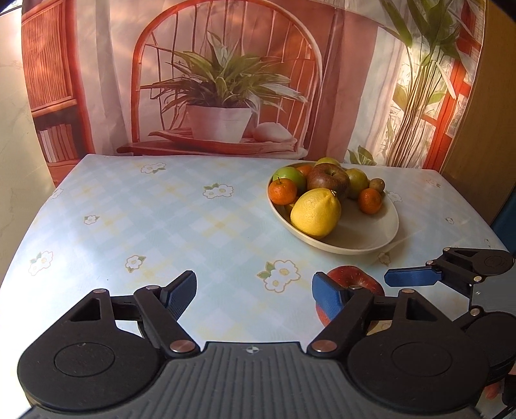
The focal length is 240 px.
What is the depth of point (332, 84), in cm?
45.2
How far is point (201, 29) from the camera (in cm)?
35.0
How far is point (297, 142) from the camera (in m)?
0.55
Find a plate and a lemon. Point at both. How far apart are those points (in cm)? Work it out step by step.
Plate: pixel (359, 233), depth: about 30.2 cm
Lemon: pixel (316, 213), depth: about 25.1 cm
Difference in the image plane: about 8.0 cm
Depth difference = 30.2 - 25.1 = 5.1 cm
Distance = sqrt(difference in the image plane^2 + depth difference^2) = sqrt(8.0^2 + 5.1^2) = 9.5 cm
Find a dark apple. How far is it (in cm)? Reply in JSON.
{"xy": [325, 175], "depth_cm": 29.6}
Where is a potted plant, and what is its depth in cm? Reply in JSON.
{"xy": [221, 91], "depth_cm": 44.8}
